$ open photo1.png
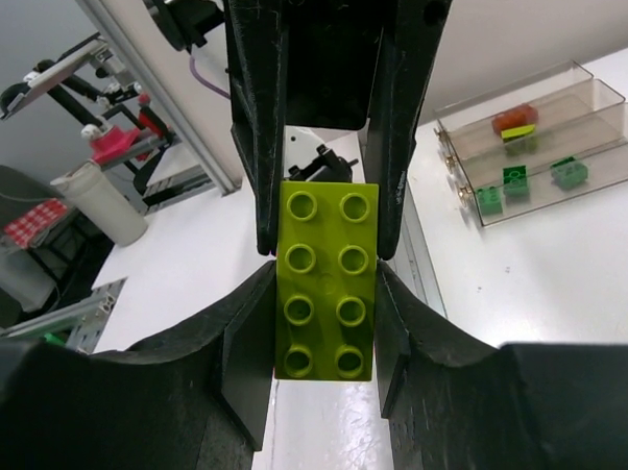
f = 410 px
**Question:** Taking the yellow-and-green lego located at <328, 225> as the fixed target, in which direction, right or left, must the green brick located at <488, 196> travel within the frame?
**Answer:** left

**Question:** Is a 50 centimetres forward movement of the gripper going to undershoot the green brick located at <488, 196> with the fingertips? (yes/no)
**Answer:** no

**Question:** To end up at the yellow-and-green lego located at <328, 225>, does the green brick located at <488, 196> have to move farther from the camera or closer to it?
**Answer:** closer

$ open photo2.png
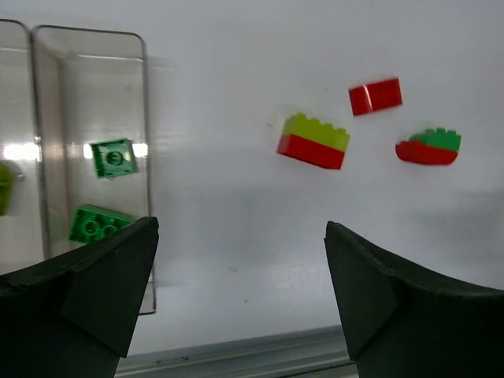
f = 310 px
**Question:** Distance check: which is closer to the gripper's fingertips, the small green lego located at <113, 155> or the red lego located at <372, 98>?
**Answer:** the small green lego

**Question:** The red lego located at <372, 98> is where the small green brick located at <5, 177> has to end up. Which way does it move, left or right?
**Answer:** right

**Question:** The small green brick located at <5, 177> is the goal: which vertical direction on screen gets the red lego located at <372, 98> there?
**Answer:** down

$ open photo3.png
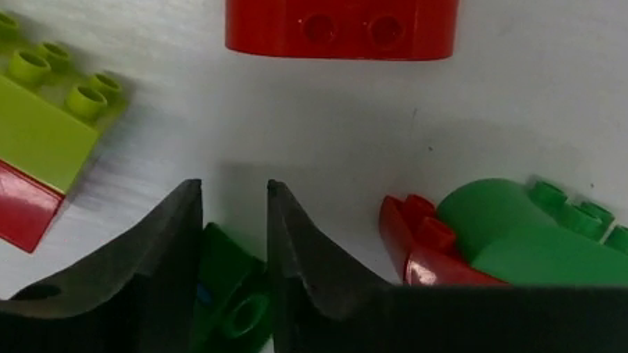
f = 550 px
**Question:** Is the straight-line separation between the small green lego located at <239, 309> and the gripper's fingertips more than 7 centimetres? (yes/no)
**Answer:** no

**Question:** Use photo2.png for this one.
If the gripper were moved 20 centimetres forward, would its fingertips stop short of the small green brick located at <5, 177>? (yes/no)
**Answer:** no

